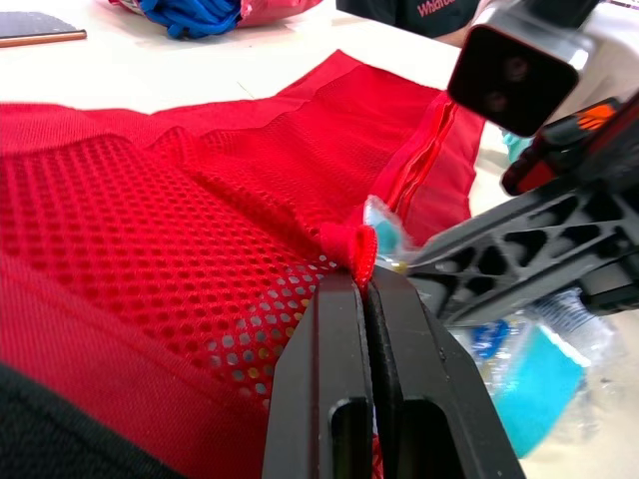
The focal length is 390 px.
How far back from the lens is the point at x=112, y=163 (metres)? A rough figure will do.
0.14 m.

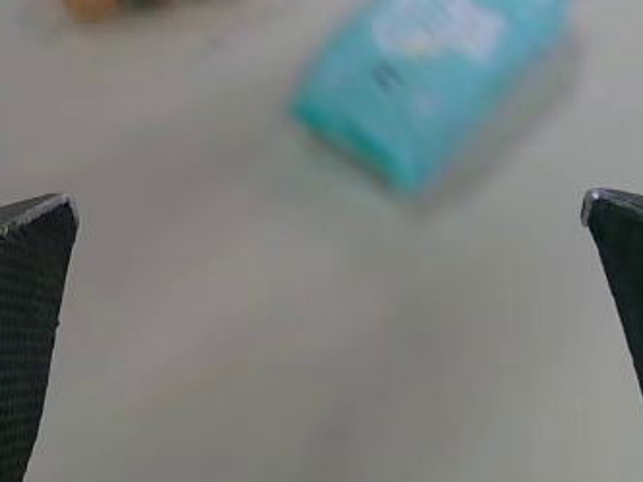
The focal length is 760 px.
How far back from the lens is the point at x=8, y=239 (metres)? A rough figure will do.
0.08 m.

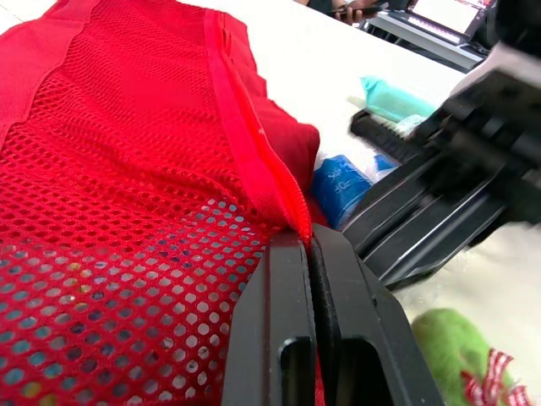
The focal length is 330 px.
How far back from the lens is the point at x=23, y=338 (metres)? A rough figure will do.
0.07 m.

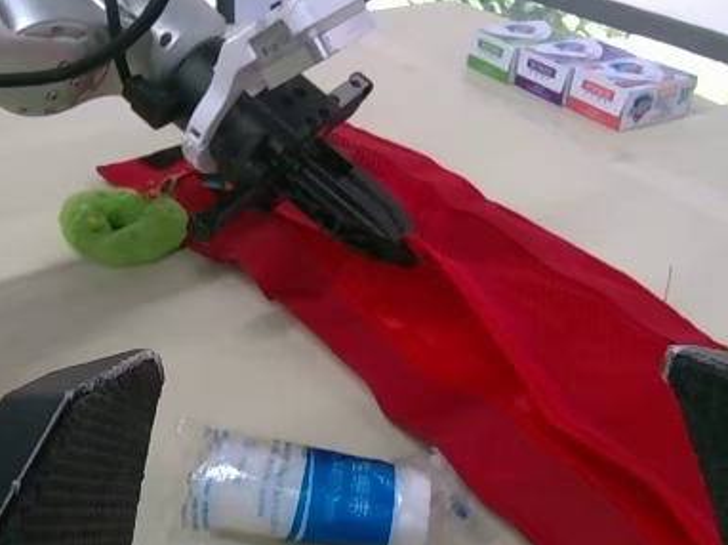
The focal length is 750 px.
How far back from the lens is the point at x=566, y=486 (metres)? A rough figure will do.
0.28 m.

